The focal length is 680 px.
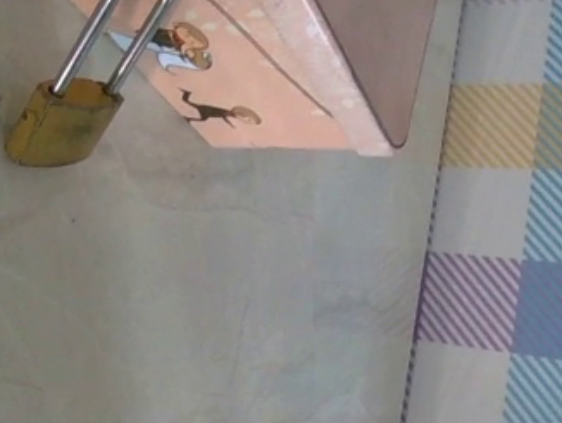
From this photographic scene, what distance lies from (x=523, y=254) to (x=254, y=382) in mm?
378

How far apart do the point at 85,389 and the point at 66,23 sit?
0.416ft

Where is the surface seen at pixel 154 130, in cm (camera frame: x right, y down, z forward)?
(-5.0, -3.2, 26.9)

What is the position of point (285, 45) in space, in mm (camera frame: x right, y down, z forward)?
(1, -51, 216)

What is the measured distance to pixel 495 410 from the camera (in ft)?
1.996

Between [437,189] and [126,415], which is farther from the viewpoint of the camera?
[437,189]

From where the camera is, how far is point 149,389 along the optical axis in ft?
0.896

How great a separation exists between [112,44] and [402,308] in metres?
0.383

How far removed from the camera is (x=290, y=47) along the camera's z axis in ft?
0.705

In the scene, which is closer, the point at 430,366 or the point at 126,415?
the point at 126,415

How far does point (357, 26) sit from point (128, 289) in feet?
0.419

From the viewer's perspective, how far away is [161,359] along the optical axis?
0.916 feet

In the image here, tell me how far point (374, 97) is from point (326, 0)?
0.048 m

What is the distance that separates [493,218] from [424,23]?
41.0cm

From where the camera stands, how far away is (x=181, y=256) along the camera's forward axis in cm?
28.8

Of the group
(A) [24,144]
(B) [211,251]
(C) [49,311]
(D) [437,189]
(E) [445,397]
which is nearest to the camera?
(A) [24,144]

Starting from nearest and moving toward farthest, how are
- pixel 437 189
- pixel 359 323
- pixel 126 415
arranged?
pixel 126 415 < pixel 359 323 < pixel 437 189

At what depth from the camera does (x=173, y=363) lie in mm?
287

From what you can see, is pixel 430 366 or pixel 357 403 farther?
pixel 430 366

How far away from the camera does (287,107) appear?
0.825 feet

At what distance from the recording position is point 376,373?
0.516 m

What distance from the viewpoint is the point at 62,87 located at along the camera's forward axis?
19.3cm

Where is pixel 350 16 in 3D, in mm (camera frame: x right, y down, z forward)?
(22, -61, 219)
